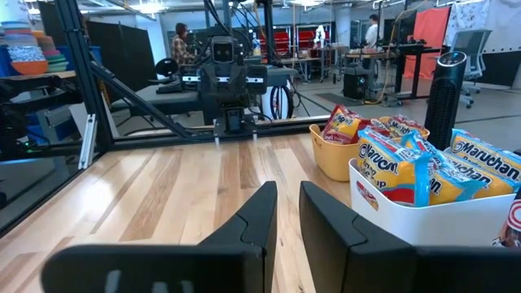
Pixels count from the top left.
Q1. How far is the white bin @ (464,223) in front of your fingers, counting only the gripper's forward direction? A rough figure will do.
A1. ~5 in

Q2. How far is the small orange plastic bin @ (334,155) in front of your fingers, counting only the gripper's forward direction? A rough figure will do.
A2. ~13 in

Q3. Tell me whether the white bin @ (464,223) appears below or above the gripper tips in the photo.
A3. Below

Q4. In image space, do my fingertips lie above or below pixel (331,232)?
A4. Above

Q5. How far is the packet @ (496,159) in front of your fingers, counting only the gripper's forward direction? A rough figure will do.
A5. ~6 in

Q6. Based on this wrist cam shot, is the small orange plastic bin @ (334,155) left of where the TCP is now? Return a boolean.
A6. False

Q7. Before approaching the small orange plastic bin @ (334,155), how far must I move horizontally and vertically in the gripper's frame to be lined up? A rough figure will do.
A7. Right: 5 in, then down: 5 in

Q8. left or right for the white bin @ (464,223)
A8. Right

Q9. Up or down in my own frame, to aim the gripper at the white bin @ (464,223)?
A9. Down

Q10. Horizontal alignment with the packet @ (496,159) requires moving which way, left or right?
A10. Right

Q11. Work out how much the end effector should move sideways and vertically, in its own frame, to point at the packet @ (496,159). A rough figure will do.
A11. Right: 9 in, then down: 2 in

